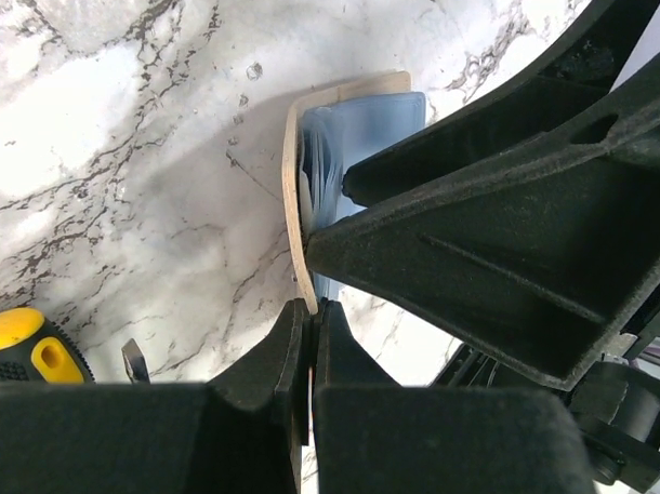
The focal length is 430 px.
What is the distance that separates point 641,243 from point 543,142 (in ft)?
0.102

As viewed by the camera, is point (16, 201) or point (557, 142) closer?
point (557, 142)

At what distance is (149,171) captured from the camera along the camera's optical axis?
0.153 metres

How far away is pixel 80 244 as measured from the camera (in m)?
0.144

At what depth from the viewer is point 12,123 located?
124 millimetres

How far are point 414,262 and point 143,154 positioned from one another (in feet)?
0.334

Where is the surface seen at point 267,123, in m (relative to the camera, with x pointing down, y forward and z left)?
(-0.052, 0.181, 0.026)

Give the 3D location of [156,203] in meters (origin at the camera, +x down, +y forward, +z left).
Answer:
(-0.016, 0.158, 0.064)

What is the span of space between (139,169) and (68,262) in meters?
0.039

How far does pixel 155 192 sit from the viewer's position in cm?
15.7

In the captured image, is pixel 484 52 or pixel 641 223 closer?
pixel 641 223

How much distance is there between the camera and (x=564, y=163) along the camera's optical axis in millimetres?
91

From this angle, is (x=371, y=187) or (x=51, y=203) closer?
(x=51, y=203)

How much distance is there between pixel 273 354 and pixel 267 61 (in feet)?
0.419

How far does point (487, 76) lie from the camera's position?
28.0cm

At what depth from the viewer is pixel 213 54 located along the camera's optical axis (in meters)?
0.158

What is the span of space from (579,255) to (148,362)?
159 millimetres

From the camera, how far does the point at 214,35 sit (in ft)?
0.513

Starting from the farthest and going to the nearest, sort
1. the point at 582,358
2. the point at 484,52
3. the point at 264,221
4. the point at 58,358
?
the point at 484,52, the point at 264,221, the point at 58,358, the point at 582,358

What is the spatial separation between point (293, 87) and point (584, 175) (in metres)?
0.127

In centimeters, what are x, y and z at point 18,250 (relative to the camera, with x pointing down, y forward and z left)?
(0.1, 13.3, 9.8)

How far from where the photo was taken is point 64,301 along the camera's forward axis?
145 millimetres

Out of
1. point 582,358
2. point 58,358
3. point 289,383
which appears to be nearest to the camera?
point 289,383
